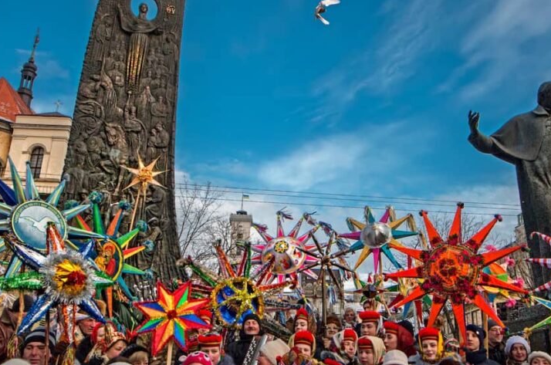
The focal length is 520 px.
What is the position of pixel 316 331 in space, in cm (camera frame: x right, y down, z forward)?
(80, 289, 991)

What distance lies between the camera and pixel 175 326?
571 centimetres

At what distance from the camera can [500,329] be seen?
288 inches

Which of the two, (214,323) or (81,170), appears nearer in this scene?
(214,323)

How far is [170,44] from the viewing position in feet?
61.3

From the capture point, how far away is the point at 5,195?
8.11 m

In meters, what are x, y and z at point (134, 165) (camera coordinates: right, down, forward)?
(-4.50, -0.53, 16.79)

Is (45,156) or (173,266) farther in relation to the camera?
(45,156)

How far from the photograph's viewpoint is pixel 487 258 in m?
6.76

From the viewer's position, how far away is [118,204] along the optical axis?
13.9m

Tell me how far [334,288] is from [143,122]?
27.3ft

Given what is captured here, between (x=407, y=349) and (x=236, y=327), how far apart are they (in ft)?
10.8

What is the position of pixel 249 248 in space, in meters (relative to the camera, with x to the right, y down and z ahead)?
(-0.47, 1.21, 9.53)

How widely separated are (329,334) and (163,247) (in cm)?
978

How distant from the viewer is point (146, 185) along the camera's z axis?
1596 centimetres

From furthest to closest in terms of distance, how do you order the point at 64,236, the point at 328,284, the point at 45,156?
1. the point at 45,156
2. the point at 328,284
3. the point at 64,236

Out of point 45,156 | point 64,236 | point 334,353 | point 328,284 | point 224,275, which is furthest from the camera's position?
point 45,156

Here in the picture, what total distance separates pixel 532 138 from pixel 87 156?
42.3 ft

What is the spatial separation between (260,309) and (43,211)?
380 centimetres

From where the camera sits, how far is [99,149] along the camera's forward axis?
1669 centimetres

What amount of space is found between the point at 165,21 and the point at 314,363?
1605 centimetres

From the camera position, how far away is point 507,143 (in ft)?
29.9

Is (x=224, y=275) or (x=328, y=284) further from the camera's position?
(x=328, y=284)
